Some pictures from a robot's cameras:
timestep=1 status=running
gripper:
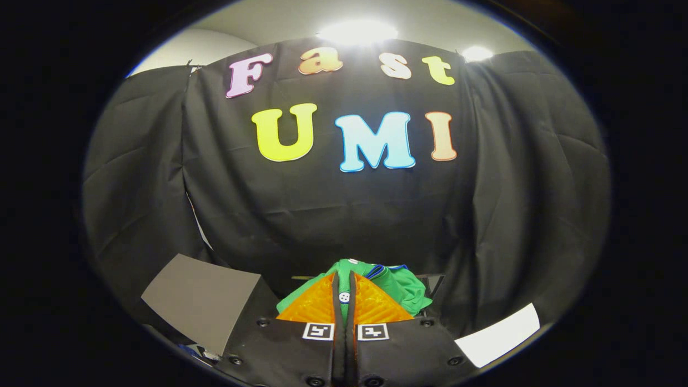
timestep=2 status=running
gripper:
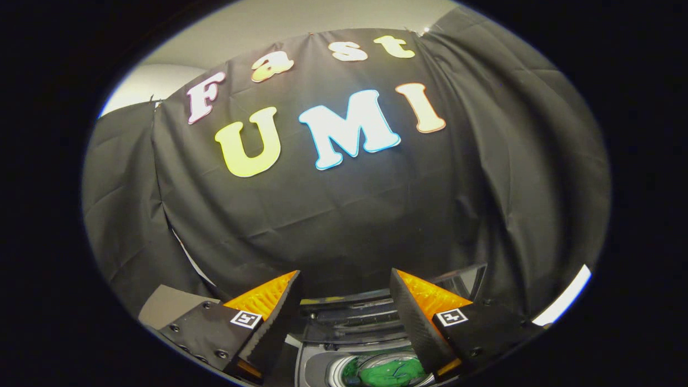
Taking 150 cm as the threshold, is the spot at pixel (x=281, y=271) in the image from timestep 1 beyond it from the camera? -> nope
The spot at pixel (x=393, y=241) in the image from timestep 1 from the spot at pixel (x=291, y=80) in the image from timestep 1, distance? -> 114.9 cm
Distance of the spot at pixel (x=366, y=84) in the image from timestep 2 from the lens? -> 68.7 cm
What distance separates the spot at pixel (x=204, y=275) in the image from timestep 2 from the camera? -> 71.3 cm
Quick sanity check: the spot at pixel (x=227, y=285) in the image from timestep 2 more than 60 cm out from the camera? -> yep
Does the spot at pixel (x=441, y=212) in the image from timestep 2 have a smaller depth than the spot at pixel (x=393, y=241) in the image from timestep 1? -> yep
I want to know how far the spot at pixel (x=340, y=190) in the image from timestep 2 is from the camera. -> 74.0 cm
